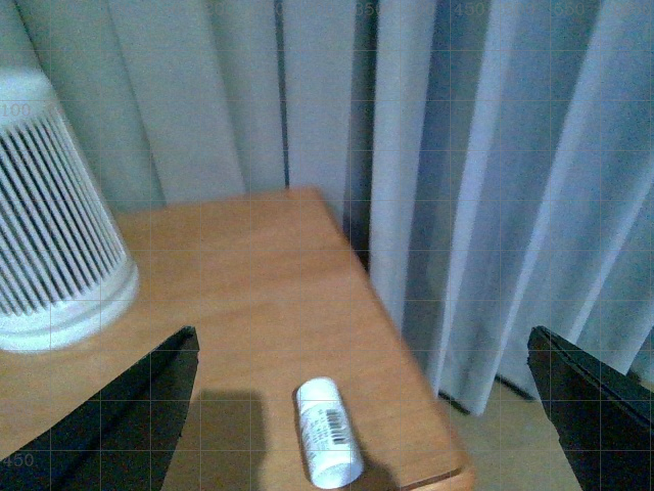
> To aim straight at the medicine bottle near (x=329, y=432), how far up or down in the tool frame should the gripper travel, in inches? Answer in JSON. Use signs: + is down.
{"down_in": 5}
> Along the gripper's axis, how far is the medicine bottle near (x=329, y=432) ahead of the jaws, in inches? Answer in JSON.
{"estimate_in": 3}
